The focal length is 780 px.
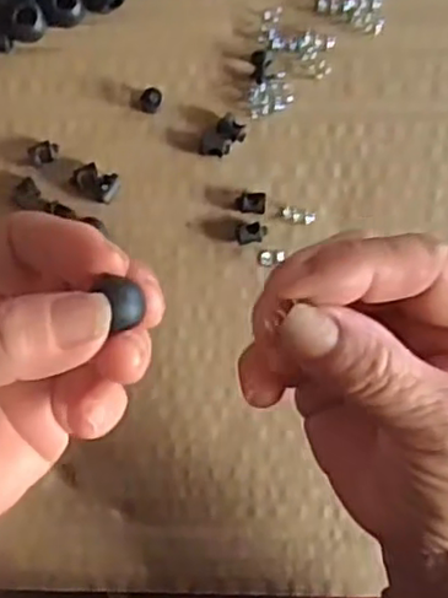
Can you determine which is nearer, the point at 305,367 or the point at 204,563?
the point at 305,367

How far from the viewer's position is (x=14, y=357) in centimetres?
19.3

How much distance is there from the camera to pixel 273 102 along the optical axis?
13.15 inches

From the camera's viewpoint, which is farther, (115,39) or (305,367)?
(115,39)

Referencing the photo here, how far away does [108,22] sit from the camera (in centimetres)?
32.8

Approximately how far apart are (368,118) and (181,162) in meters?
0.079

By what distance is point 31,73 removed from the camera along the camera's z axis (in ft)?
1.067

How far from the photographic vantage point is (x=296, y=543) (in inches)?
13.15

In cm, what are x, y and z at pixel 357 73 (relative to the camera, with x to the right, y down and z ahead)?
(5.2, -9.1, 33.8)

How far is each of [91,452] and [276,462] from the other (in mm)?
80

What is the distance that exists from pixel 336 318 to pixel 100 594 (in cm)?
18.6

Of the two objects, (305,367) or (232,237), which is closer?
(305,367)

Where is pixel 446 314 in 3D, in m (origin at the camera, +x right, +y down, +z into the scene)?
(0.061, 0.005, 0.231)

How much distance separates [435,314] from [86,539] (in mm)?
180

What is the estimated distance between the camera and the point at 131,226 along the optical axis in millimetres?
328

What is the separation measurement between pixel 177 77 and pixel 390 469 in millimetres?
182

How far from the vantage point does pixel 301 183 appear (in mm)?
337

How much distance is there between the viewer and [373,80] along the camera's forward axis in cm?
33.9

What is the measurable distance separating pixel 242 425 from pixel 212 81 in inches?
5.64

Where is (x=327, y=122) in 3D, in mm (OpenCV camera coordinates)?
(41, -71, 338)

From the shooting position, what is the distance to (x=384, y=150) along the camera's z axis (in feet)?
1.117
